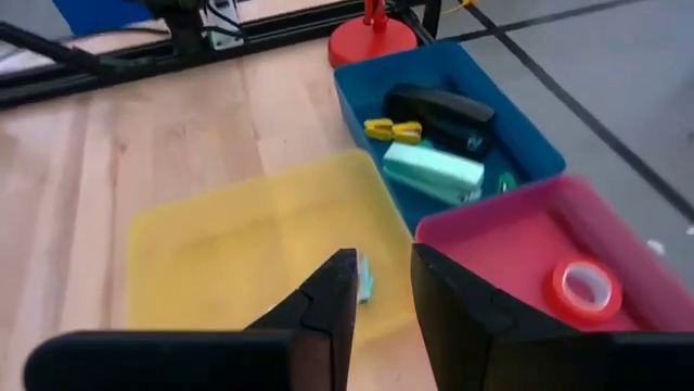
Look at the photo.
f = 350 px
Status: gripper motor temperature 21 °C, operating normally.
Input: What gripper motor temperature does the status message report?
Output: The reported gripper motor temperature is 21 °C.
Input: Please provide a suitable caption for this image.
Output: A robotic gripper hovers over colourful trays on a wooden tabletop.
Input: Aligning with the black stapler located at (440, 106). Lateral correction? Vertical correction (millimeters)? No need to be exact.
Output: right 102, up 10
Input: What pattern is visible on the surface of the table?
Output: Light wood grain
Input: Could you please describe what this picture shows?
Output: A gripper is positioned above a wooden surface holding yellow, blue and pink trays, with several small items in the trays, including a roll of red tape.
